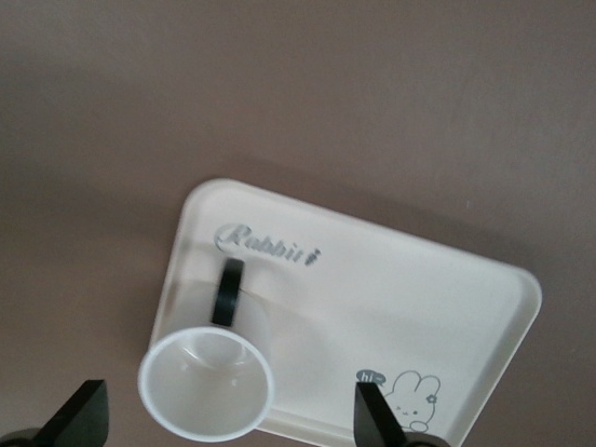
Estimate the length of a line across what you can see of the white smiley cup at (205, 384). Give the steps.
Real size: about 11.9 cm
Opposite edges: (176, 433), (256, 301)
Size in pixels = sqrt((256 - 176)^2 + (433 - 301)^2) = 154 px
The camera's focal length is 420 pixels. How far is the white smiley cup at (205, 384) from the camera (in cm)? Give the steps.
Distance from the camera = focal length * real size / size in pixels = 420 * 11.9 / 154 = 32.5 cm
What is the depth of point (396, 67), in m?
0.30
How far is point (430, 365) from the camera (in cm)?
37.8
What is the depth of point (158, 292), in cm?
36.8
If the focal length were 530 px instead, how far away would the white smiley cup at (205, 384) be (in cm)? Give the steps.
Distance from the camera = focal length * real size / size in pixels = 530 * 11.9 / 154 = 41.0 cm
